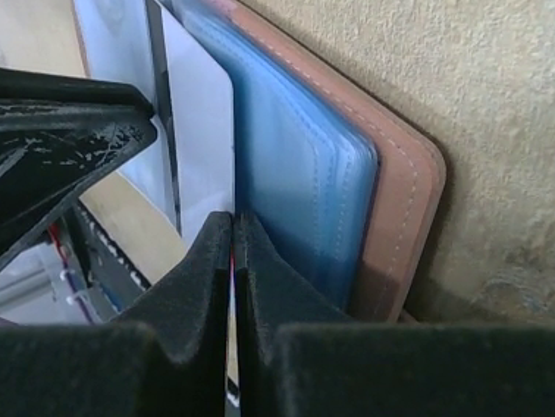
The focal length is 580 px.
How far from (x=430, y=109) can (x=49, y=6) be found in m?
0.226

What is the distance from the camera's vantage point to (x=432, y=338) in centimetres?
3.5

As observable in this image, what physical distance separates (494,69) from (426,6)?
0.044ft

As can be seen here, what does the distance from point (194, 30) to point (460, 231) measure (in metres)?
0.075

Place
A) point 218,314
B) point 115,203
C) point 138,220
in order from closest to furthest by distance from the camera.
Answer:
point 218,314 → point 138,220 → point 115,203

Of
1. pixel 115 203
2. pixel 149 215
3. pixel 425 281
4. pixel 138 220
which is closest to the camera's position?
pixel 425 281

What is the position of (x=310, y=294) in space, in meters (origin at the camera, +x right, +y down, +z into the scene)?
(0.005, 0.013, 0.092)

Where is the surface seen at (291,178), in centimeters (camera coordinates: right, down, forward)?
(0.3, -0.6, 12.1)

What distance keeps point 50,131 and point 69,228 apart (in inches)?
11.28

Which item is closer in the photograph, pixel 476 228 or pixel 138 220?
pixel 476 228

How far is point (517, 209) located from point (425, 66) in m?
0.025

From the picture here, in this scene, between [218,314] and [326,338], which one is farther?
[218,314]

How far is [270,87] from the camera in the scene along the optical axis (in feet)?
0.373

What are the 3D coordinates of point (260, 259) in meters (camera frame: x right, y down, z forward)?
(-0.003, 0.009, 0.108)

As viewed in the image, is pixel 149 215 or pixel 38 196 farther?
pixel 149 215

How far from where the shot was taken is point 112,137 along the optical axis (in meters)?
0.163

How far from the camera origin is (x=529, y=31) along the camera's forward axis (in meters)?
0.071

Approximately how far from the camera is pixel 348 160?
0.100 metres

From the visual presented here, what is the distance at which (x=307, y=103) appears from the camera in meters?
0.107

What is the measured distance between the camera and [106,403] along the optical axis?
3.2cm

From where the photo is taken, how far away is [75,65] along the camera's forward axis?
0.856ft

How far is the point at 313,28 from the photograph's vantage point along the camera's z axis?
105 millimetres

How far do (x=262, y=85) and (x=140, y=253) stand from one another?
0.205 meters
